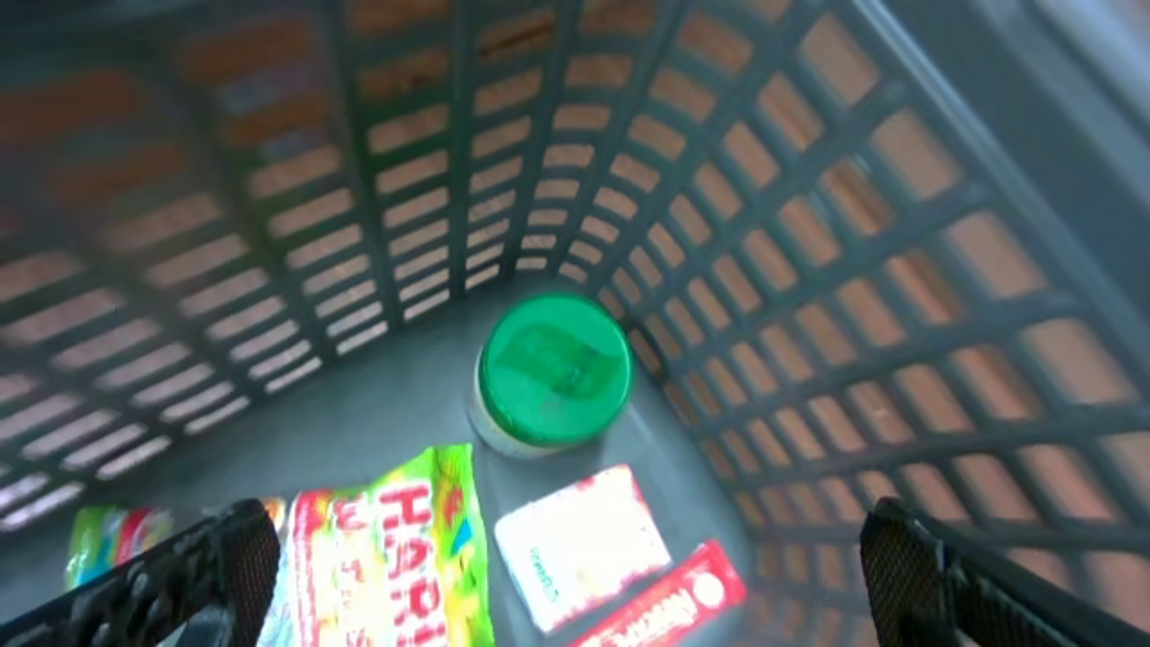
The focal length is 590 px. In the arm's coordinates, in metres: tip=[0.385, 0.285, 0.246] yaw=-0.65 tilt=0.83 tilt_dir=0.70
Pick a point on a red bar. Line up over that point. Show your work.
Red bar: at (674, 602)
Going straight down, the gripper lands at: (474, 533)
Gap right in the picture: about 0.106 m
Gap up in the picture: about -0.034 m
Picture right, in the arm's axes = (cos(yaw), sin(yaw)) = (cos(-0.65), sin(-0.65)) = (0.796, -0.605)
Picture up, in the arm's axes = (-sin(yaw), cos(yaw)) = (0.605, 0.796)
Move = gap right * picture right + gap up * picture up = 0.106 * (0.796, -0.605) + (-0.034) * (0.605, 0.796) = (0.064, -0.091) m
New position = tip + move = (0.385, 0.285) + (0.064, -0.091) = (0.449, 0.194) m
Length of the move = sqrt(0.064^2 + (-0.091)^2) = 0.111 m
Lined up before moving (within 0.02 m)? 0.111 >= 0.02, so no
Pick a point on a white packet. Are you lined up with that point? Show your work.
White packet: at (579, 538)
Going straight down, the gripper lands at: (474, 533)
Gap right in the picture: about 0.052 m
Gap up in the picture: about -0.002 m
Picture right, in the arm's axes = (cos(yaw), sin(yaw)) = (cos(-0.65), sin(-0.65)) = (0.796, -0.605)
Picture up, in the arm's axes = (-sin(yaw), cos(yaw)) = (0.605, 0.796)
Move = gap right * picture right + gap up * picture up = 0.052 * (0.796, -0.605) + (-0.002) * (0.605, 0.796) = (0.040, -0.033) m
New position = tip + move = (0.385, 0.285) + (0.040, -0.033) = (0.425, 0.252) m
Length of the move = sqrt(0.040^2 + (-0.033)^2) = 0.052 m
Lined up (within 0.02 m)? 0.052 >= 0.02, so no
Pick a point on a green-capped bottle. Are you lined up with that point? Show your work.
Green-capped bottle: at (552, 367)
Going straight down, the gripper lands at: (474, 533)
Gap right in the picture: about 0.024 m
Gap up in the picture: about 0.068 m
Picture right, in the arm's axes = (cos(yaw), sin(yaw)) = (cos(-0.65), sin(-0.65)) = (0.796, -0.605)
Picture up, in the arm's axes = (-sin(yaw), cos(yaw)) = (0.605, 0.796)
Move = gap right * picture right + gap up * picture up = 0.024 * (0.796, -0.605) + 0.068 * (0.605, 0.796) = (0.060, 0.040) m
New position = tip + move = (0.385, 0.285) + (0.060, 0.040) = (0.445, 0.325) m
Length of the move = sqrt(0.060^2 + 0.040^2) = 0.072 m
Lined up (within 0.02 m)? 0.072 >= 0.02, so no
